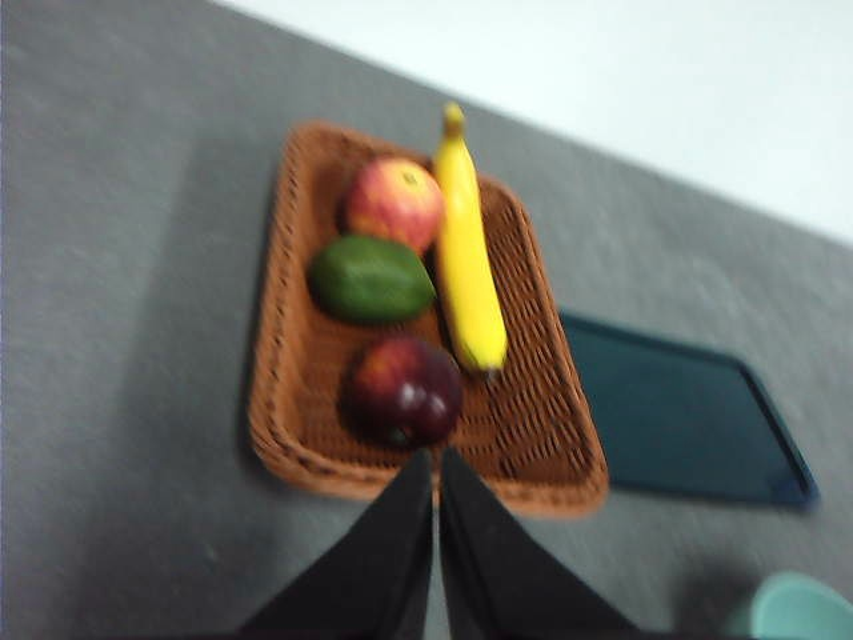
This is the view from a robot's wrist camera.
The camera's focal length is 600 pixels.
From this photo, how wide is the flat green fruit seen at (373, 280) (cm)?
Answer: Approx. 5.5 centimetres.
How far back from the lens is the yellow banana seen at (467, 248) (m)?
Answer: Approx. 0.429 metres.
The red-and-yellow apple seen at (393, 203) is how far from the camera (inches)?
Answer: Approx. 15.8 inches.
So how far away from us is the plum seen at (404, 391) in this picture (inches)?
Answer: Approx. 12.4 inches.
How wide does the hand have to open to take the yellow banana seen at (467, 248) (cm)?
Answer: Approx. 3.6 centimetres.
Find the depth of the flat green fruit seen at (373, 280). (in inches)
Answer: Approx. 14.4 inches.
